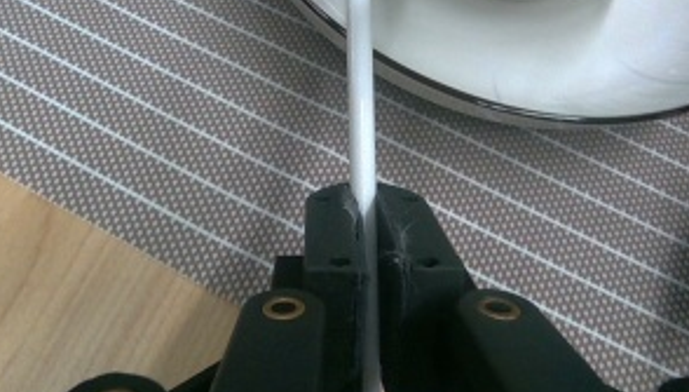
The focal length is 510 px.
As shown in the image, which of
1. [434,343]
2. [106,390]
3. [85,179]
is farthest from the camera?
[85,179]

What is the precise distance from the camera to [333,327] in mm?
79

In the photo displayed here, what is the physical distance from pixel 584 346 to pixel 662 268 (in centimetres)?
3.5

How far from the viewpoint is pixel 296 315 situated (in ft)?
0.233

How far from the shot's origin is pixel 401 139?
0.505 ft

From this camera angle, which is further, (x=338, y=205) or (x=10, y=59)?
(x=10, y=59)

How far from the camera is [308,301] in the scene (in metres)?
0.074

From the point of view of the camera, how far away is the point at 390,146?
15.2 centimetres

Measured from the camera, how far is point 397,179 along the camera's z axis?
148 millimetres

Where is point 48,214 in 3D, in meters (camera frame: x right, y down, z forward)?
(-0.080, 0.005, 0.131)

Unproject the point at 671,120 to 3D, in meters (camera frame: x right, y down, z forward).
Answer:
(0.104, -0.024, 0.169)

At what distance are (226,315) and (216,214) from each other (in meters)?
0.028

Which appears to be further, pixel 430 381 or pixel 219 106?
pixel 219 106

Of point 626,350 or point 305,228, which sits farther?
point 626,350

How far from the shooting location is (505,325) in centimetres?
6.9

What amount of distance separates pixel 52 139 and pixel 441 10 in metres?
0.124

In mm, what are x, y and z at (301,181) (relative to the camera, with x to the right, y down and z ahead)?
(-12, -4, 144)

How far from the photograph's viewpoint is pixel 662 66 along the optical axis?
0.160 meters

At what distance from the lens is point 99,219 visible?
0.132 metres

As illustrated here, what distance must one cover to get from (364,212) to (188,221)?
0.188ft

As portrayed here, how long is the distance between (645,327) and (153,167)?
0.463ft

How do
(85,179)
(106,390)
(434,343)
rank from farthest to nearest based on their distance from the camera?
1. (85,179)
2. (434,343)
3. (106,390)

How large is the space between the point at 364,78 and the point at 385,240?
3.4 centimetres
